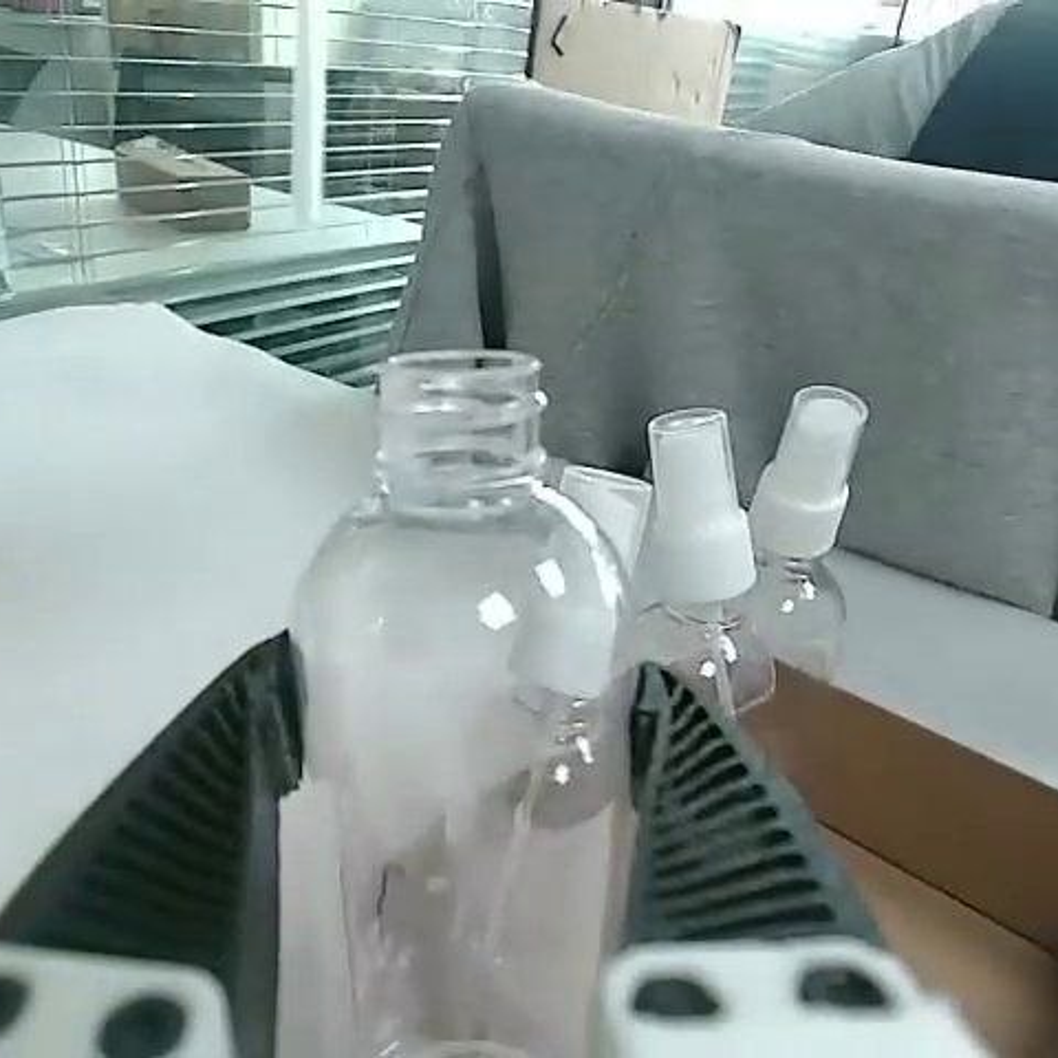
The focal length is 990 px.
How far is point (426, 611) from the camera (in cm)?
12.1
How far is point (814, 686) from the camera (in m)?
0.294
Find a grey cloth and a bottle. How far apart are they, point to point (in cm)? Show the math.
Grey cloth: pixel (682, 265), depth ≈ 46.7 cm
Bottle: pixel (803, 494), depth ≈ 26.6 cm
Difference across the image ≈ 11.5 cm
Depth difference = 46.7 - 26.6 = 20.1 cm
Distance = sqrt(difference across the image^2 + depth difference^2) = sqrt(11.5^2 + 20.1^2) = 23.2 cm
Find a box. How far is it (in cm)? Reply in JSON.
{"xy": [1019, 898], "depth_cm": 27.9}
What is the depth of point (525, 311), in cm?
53.2
